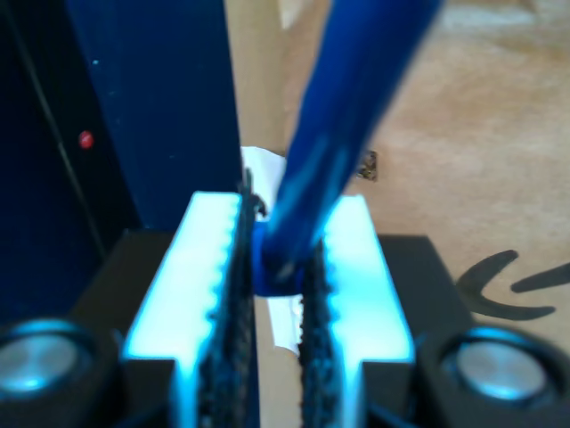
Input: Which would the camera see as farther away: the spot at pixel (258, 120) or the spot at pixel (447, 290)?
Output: The spot at pixel (258, 120).
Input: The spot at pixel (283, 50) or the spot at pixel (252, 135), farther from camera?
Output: The spot at pixel (252, 135).
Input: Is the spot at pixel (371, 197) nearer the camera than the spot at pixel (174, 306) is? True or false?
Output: False.
